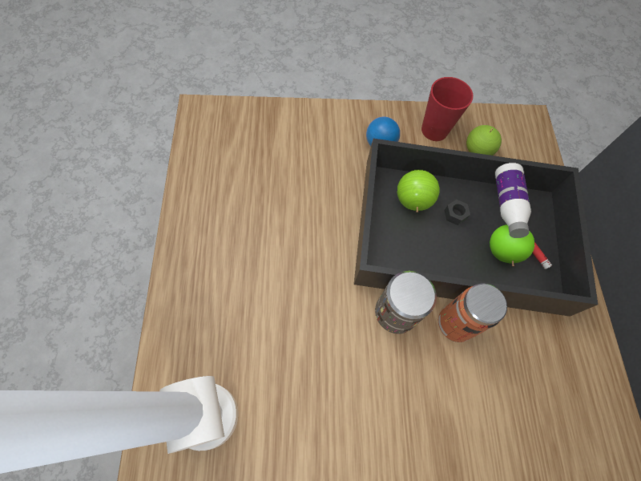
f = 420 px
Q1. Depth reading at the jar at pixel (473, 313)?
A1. It's roughly 59.0 cm from the lens.

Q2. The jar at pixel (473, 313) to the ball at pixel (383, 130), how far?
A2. Around 38.5 cm, point to point.

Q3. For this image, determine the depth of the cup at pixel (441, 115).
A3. Its depth is about 79.2 cm.

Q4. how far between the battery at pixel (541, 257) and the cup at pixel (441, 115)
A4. I get 31.8 cm.

